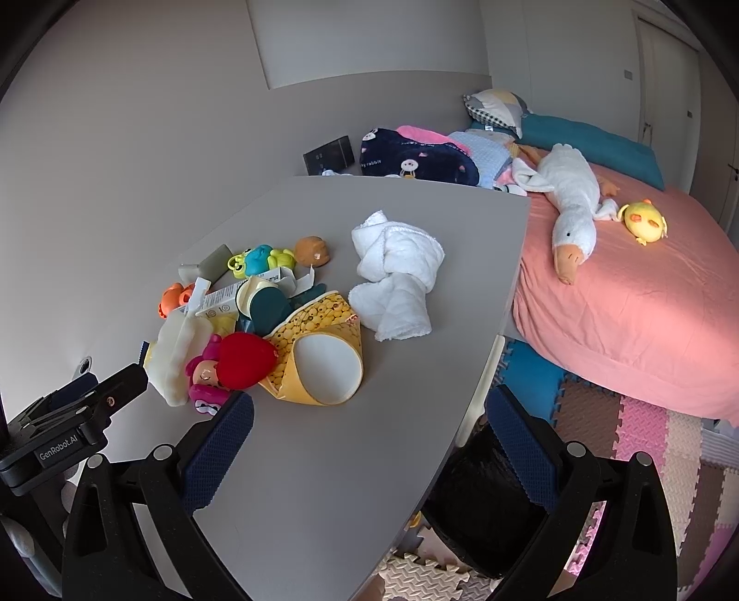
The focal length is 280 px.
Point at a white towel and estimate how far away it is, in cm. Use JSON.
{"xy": [397, 273], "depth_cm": 21.5}
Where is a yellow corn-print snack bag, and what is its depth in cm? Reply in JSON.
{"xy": [319, 356], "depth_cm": 17.5}
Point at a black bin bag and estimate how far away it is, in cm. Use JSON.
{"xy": [485, 499], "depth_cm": 63.3}
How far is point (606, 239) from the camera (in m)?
0.66
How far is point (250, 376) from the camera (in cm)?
17.9
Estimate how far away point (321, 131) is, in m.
0.59
